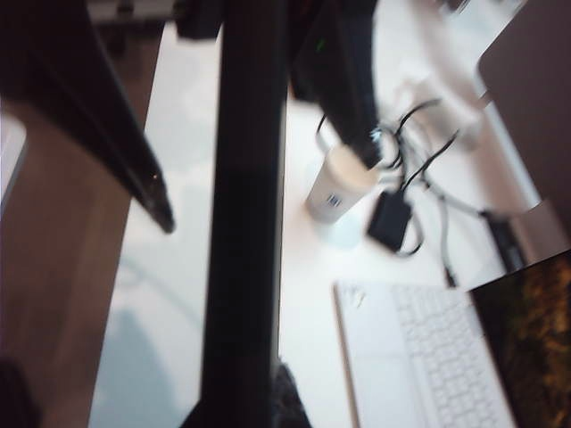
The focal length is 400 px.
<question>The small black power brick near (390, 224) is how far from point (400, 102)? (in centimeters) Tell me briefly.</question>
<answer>Between point (400, 102) and the small black power brick near (390, 224), the distance is 33.7 cm.</answer>
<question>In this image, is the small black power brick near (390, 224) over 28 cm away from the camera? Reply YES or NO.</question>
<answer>YES</answer>
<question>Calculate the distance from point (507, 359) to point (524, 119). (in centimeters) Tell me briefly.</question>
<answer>A straight line from point (507, 359) to point (524, 119) would be 51.5 cm long.</answer>
